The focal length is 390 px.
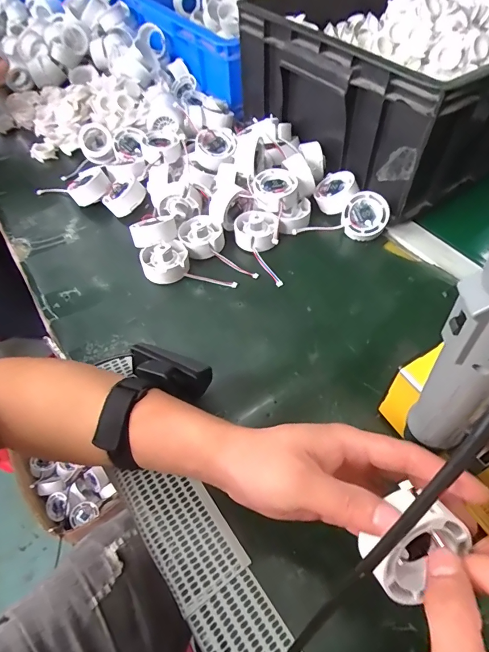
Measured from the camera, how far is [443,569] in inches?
7.56

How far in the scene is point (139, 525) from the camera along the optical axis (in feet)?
1.008

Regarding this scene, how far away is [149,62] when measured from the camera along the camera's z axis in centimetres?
70.1

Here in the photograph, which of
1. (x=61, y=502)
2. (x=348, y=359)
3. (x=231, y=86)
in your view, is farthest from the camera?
(x=61, y=502)

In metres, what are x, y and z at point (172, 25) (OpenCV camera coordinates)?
(-0.125, -0.520, 0.684)

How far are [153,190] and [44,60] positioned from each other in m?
0.534

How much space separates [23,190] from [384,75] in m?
0.517

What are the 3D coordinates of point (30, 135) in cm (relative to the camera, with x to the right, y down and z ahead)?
(-39.1, -34.8, 72.1)

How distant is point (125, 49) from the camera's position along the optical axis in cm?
70.4

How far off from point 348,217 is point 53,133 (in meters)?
0.518

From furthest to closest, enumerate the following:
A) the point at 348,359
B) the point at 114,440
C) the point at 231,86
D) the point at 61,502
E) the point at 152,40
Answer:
the point at 61,502 → the point at 152,40 → the point at 231,86 → the point at 348,359 → the point at 114,440

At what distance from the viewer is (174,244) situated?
47.9cm

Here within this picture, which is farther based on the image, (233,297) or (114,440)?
(233,297)

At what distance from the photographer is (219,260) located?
493 mm

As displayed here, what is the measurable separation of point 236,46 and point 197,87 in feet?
0.441

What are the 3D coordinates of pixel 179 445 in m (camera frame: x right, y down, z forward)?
(-0.044, 0.081, 0.268)

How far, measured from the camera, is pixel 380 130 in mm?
459

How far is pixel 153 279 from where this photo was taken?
0.462 meters

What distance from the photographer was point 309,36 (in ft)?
1.543

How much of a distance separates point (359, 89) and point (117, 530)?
60.7 centimetres

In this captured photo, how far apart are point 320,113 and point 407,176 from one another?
155 mm

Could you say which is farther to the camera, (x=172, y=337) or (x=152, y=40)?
(x=152, y=40)

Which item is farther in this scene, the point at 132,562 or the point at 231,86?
the point at 231,86
